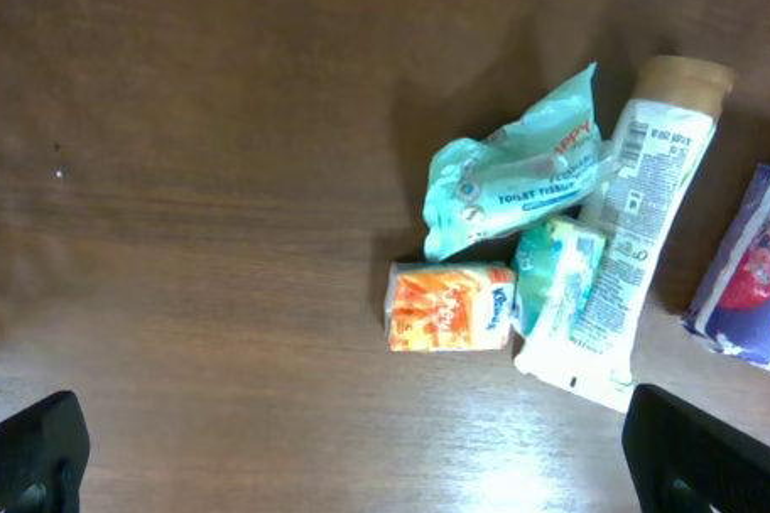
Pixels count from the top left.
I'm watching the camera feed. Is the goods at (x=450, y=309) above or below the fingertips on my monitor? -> above
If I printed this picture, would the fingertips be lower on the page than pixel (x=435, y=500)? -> no
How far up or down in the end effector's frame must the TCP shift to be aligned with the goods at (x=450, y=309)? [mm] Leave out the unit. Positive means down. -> 116
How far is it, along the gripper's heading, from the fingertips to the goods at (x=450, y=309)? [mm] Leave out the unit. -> 202
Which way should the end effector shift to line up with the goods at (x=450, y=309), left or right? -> right
